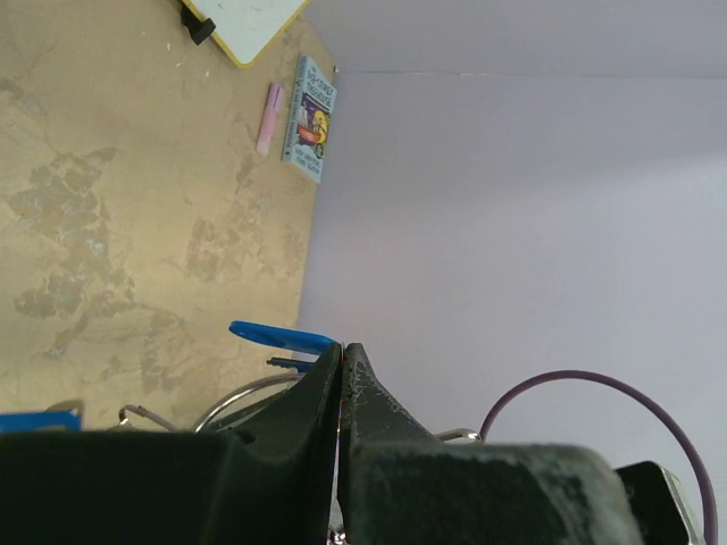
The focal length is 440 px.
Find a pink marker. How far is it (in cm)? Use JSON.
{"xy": [276, 93], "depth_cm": 70.3}
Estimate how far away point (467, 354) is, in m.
0.909
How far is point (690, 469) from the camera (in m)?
0.800
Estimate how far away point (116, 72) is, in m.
0.421
